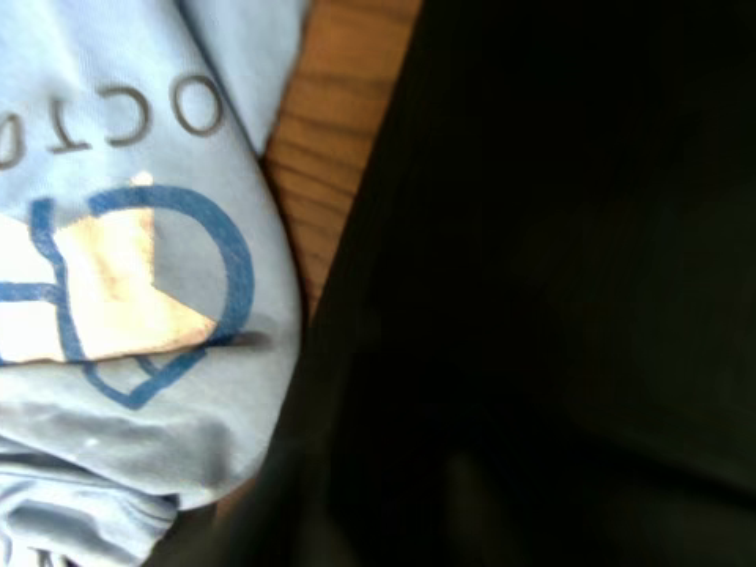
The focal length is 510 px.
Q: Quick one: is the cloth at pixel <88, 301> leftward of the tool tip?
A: Yes.
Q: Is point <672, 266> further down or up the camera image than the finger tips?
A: Up.
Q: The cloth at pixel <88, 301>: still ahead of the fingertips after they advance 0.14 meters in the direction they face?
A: No.
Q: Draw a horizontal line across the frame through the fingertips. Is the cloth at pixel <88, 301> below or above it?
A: Above.
